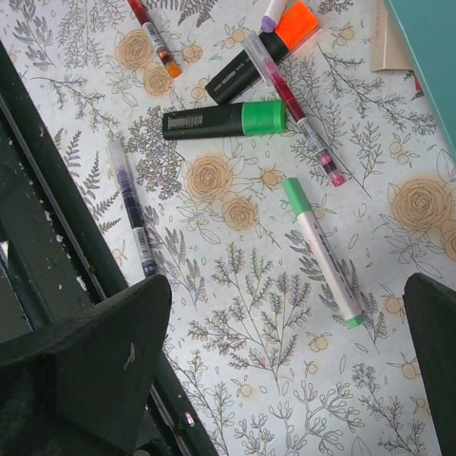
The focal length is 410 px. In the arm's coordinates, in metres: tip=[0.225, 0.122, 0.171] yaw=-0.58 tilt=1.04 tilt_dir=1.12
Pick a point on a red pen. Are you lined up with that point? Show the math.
Red pen: at (162, 51)
Going straight down, the gripper lands at: (334, 289)
Offset right in the image ≈ -0.147 m
Offset up in the image ≈ 0.208 m
Image right, in the arm's axes = (cos(yaw), sin(yaw)) = (cos(-0.58), sin(-0.58)) = (0.836, -0.548)
Image up, in the arm's axes = (-sin(yaw), cos(yaw)) = (0.548, 0.836)
Move = offset right × image right + offset up × image up = -0.147 × (0.836, -0.548) + 0.208 × (0.548, 0.836) = (-0.009, 0.254) m
Goal = tip + move = (0.225, 0.122) + (-0.009, 0.254) = (0.216, 0.376) m
Distance to move = √((-0.009)² + 0.254²) = 0.254 m
Lined up (within 0.02 m)? 0.254 ≥ 0.02, so no
